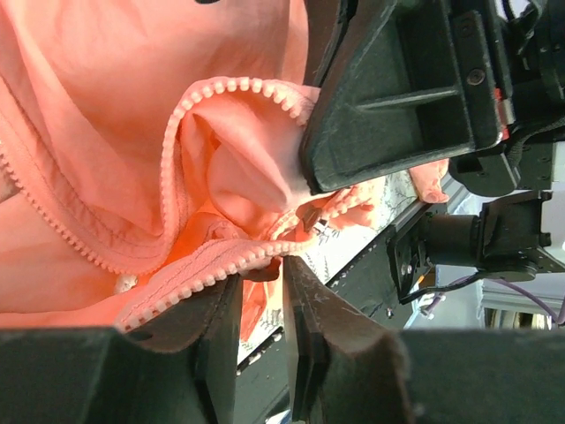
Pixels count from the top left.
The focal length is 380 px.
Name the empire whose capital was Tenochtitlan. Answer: The Aztec Empire
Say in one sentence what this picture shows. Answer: Black robot grippers are working on a piece of peach-orange fabric with a large, chunky-toothed zipper.
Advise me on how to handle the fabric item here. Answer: Hold the fabric taut and keep loose folds clear of the zipper teeth.
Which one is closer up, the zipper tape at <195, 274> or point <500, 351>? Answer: point <500, 351>
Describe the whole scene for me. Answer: Peach-orange fabric with a chunky zipper lies bunched up across the left and middle of the view. Dark gripper fingers reach in from the bottom, and another black mechanical part presses in from the upper right. More black robot hardware and some cables are visible on the right, beyond the edge of the work surface.
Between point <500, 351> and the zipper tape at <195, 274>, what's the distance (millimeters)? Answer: ~86 millimetres
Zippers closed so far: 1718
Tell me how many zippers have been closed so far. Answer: So far, 1718 zippers have been closed.
